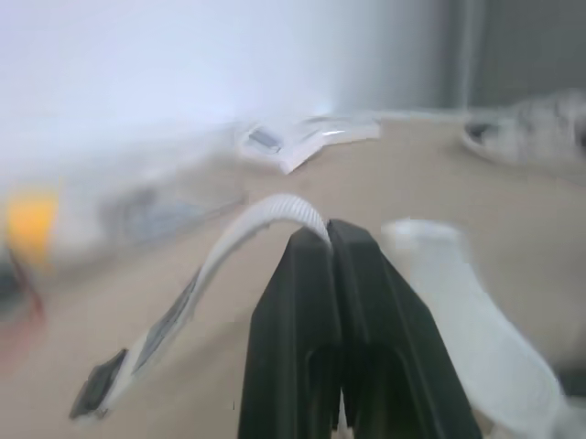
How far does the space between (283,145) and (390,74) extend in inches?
20.22

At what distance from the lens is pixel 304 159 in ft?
1.662

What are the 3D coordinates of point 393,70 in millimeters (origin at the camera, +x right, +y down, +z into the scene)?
(242, -361, 883)

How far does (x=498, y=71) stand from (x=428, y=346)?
1.010 meters

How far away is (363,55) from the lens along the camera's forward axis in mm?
836

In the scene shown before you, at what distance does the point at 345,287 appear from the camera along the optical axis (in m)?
0.067

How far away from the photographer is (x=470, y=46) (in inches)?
35.36

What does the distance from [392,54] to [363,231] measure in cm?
91.2

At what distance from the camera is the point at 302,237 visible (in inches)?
3.13

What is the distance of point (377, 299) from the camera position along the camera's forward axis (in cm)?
6.4

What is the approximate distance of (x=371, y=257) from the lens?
0.237 feet

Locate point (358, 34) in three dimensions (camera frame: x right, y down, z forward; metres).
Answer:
(0.146, -0.419, 0.819)

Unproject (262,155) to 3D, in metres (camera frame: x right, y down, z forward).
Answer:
(-0.047, -0.092, 0.528)

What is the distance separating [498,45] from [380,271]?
1012mm

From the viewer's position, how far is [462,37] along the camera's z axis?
0.924 metres

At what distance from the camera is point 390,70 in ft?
2.883
